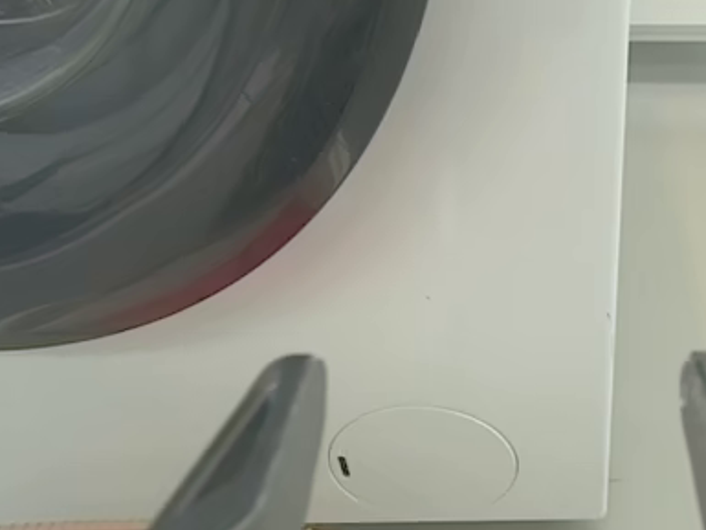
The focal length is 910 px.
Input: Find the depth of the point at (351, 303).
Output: The estimated depth of the point at (351, 303) from the camera is 46.2 cm.
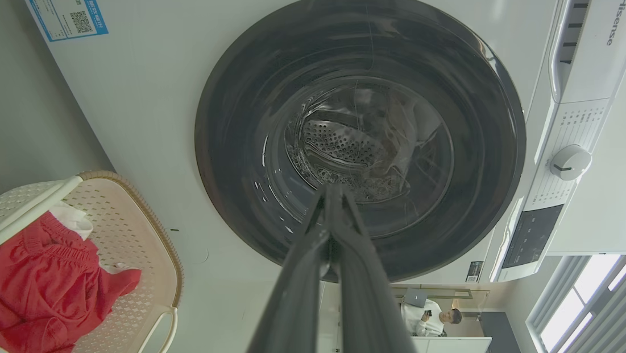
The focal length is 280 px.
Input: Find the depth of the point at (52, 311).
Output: The estimated depth of the point at (52, 311) from the camera is 37.3 cm.
